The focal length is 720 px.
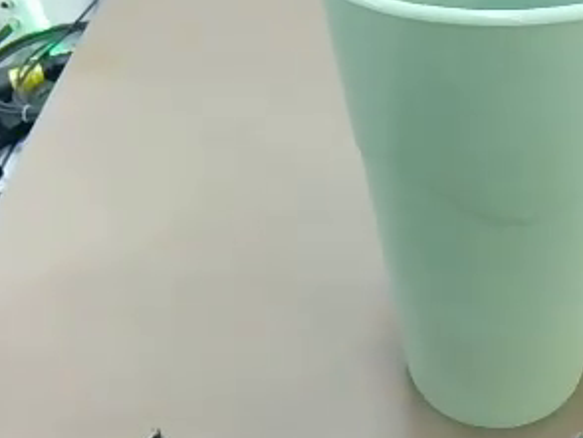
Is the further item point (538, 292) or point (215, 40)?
point (215, 40)

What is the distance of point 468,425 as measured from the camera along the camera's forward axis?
0.238 metres

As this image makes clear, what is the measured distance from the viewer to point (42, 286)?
333 mm

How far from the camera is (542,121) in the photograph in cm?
13.6

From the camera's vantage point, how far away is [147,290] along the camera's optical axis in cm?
31.9

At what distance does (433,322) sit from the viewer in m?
0.202

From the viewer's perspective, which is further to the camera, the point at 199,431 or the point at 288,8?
the point at 288,8

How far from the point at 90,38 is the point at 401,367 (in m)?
0.395

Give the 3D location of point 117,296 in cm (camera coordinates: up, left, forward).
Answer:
(-3.5, 7.9, 31.8)

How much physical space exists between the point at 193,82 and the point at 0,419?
0.822 ft

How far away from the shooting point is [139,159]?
1.303ft

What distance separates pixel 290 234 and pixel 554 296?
16.4 cm

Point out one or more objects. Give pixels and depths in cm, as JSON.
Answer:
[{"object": "mint-green cup", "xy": [500, 173], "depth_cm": 14.8}]

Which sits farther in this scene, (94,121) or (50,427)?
(94,121)

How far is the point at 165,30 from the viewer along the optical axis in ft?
1.709

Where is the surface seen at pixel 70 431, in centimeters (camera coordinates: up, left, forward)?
(-8.3, 8.9, 26.8)

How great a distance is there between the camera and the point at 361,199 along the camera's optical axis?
1.108 ft

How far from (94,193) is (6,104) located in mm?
414
